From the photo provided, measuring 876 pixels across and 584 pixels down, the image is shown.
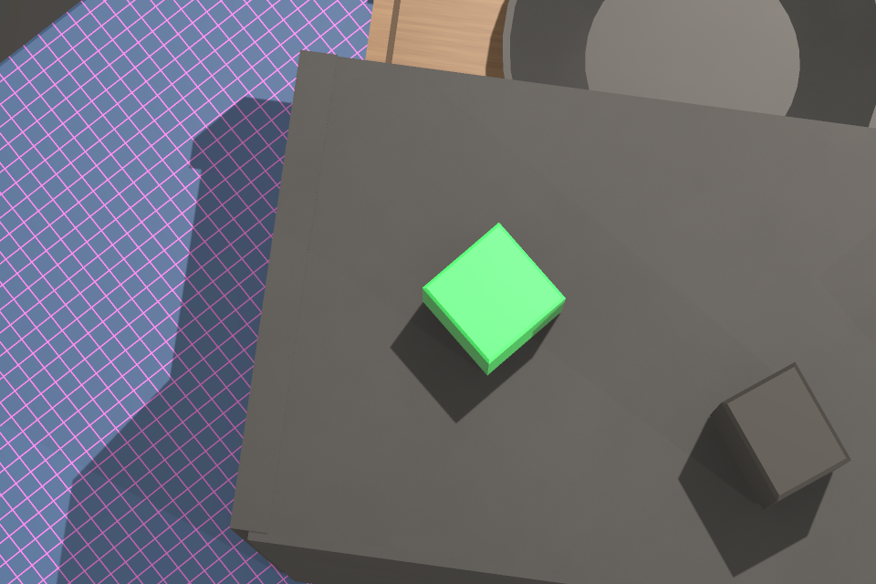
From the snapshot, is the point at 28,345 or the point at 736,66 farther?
the point at 28,345

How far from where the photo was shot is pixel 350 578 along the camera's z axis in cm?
128.8

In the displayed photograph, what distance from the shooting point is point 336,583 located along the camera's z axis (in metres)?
1.36

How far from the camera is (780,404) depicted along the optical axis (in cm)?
102.3

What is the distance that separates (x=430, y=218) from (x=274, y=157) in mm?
371

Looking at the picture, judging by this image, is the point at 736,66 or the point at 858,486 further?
the point at 736,66

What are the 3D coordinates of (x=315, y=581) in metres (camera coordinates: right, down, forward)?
(-0.060, 0.141, 1.377)

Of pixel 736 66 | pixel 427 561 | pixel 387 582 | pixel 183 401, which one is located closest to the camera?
pixel 427 561

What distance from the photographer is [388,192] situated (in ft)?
3.56

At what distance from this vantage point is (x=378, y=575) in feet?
3.97

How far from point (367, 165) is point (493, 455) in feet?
0.40

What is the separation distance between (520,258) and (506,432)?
0.234 feet

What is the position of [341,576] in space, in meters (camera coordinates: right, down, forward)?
(-0.043, 0.128, 1.272)

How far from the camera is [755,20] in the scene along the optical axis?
3.845 ft

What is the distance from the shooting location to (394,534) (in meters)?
1.06

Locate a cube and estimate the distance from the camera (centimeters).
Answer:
(493,298), 104.0 centimeters

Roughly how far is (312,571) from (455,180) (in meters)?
0.26

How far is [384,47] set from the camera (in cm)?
112.1
